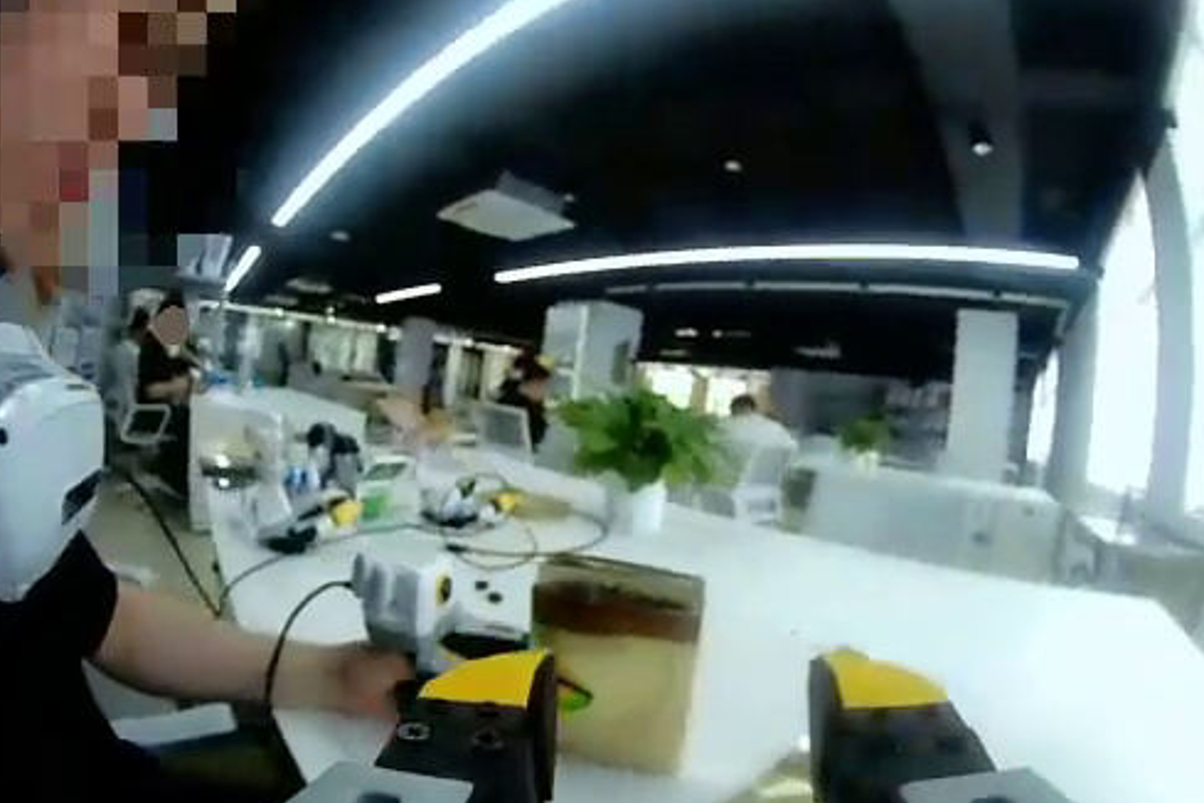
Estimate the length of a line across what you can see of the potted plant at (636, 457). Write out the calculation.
Real span ≈ 30.2 cm
Endpoints: (591, 473), (719, 430)
Span in the image = sqrt((719 - 591)^2 + (473 - 430)^2) = 135 px
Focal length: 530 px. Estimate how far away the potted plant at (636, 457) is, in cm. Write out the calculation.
Depth = focal length * real span / span in the image = 530 * 30.2 / 135 = 118.6 cm
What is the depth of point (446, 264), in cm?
548.1
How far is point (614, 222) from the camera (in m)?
4.57
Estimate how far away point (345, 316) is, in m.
5.08
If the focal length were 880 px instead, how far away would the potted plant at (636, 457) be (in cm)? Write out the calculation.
Depth = focal length * real span / span in the image = 880 * 30.2 / 135 = 196.9 cm
